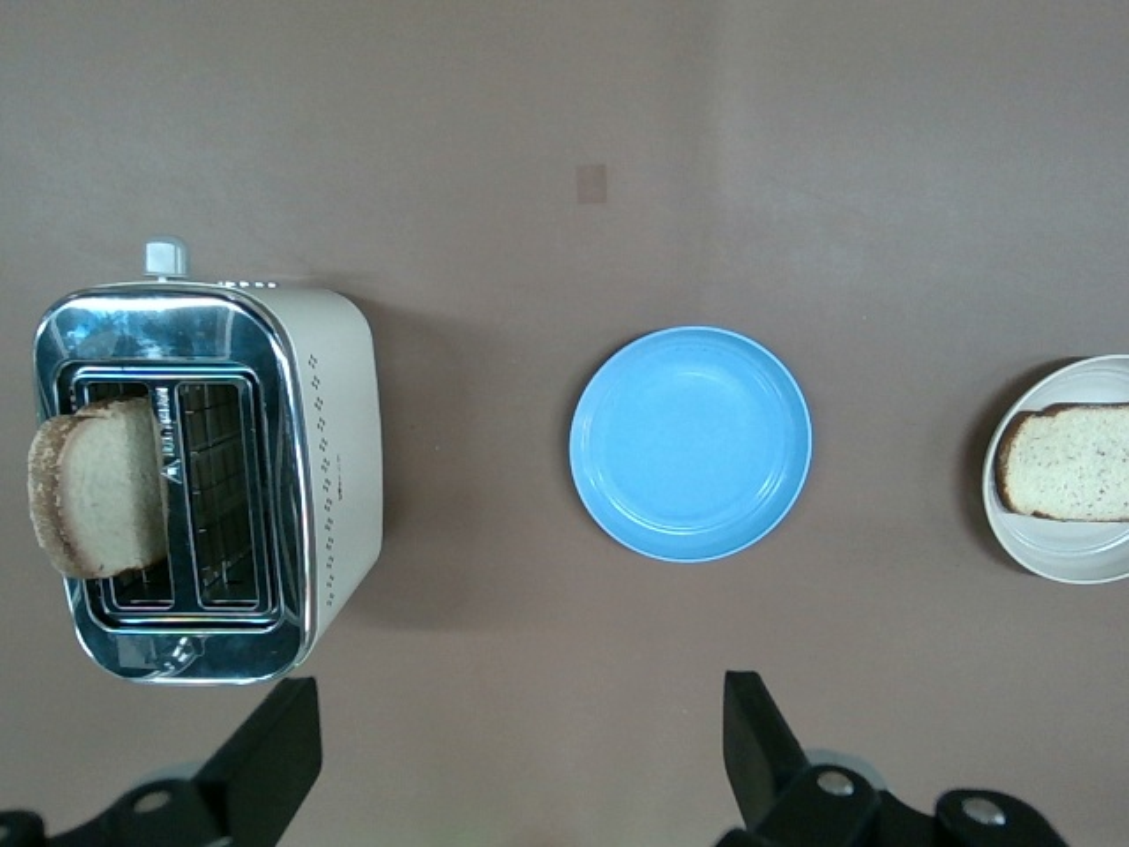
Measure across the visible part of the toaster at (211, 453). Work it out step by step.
Real size ≈ 24.5 cm
Edge pixels: (198, 283), (230, 681)
Apparent size = sqrt((230 - 198)^2 + (681 - 283)^2) = 399 px
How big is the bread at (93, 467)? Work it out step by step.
Real size ≈ 9.7 cm
Edge pixels: (88, 405), (104, 575)
Apparent size = sqrt((104 - 88)^2 + (575 - 405)^2) = 171 px
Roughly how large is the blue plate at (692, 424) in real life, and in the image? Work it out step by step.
Real size ≈ 19.9 cm
Edge pixels: (570, 444), (810, 444)
Apparent size = 810 - 570 = 240 px
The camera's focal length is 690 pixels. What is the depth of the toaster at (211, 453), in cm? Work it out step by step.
Distance = focal length * real size / apparent size = 690 * 24.5 / 399 = 42.4 cm
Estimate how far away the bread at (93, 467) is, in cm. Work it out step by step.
Distance = focal length * real size / apparent size = 690 * 9.7 / 171 = 39.1 cm
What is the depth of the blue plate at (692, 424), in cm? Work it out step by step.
Distance = focal length * real size / apparent size = 690 * 19.9 / 240 = 57.2 cm
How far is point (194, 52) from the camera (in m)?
0.520
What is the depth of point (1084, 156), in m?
0.539
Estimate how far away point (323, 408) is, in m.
0.433
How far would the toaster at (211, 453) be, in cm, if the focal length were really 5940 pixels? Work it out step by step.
Distance = focal length * real size / apparent size = 5940 * 24.5 / 399 = 364.7 cm
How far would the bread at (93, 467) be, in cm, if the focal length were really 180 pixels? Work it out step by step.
Distance = focal length * real size / apparent size = 180 * 9.7 / 171 = 10.2 cm
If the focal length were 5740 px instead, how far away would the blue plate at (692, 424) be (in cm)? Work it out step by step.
Distance = focal length * real size / apparent size = 5740 * 19.9 / 240 = 475.9 cm
